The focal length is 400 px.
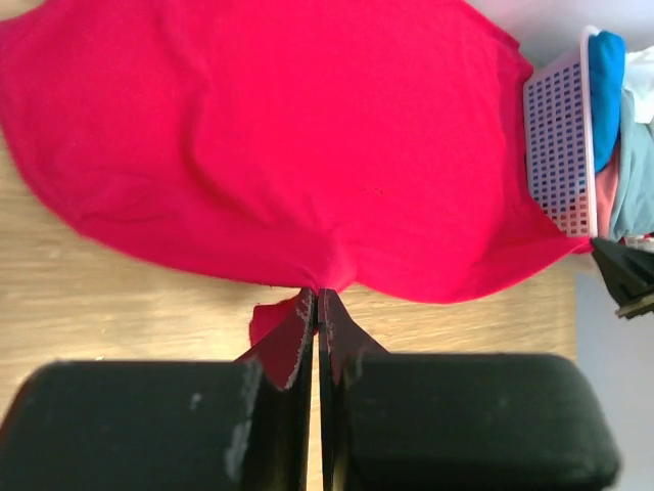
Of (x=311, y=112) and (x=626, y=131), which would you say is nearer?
(x=311, y=112)

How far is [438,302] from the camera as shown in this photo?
0.454 m

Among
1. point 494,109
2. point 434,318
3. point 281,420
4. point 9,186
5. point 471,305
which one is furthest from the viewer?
point 494,109

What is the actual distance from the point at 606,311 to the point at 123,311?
750mm

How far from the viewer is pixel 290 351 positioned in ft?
0.285

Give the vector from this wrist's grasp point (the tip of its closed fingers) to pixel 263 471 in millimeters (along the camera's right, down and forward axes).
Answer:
(-3, 5, -108)

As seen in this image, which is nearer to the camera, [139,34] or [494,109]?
[139,34]

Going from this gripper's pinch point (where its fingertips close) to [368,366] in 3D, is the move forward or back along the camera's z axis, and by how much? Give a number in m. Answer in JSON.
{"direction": "back", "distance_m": 0.115}

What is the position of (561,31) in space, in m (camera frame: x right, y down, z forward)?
(0.351, -0.325, 0.596)

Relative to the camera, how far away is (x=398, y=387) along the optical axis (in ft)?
0.109

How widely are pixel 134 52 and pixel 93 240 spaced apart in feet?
0.435

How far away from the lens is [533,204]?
1.904 feet

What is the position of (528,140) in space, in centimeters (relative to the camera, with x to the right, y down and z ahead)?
(29.9, -16.0, 59.4)

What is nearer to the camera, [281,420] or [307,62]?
[281,420]

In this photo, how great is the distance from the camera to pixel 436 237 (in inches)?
18.23

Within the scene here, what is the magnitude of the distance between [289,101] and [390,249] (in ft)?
0.576

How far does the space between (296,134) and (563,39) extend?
522mm

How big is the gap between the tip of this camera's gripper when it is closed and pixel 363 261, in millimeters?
244

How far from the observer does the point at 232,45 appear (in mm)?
318

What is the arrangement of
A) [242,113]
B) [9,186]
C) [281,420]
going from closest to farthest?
[281,420], [9,186], [242,113]

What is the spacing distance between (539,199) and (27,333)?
0.605m

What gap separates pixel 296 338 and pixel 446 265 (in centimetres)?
40.2

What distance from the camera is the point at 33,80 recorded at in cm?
23.9

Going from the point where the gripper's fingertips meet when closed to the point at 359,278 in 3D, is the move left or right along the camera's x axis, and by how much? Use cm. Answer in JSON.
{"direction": "right", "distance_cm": 3.3}

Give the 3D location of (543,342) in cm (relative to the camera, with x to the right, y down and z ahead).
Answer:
(33.5, 14.7, 61.9)

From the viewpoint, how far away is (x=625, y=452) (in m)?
0.673

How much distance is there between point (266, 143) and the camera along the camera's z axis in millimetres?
333
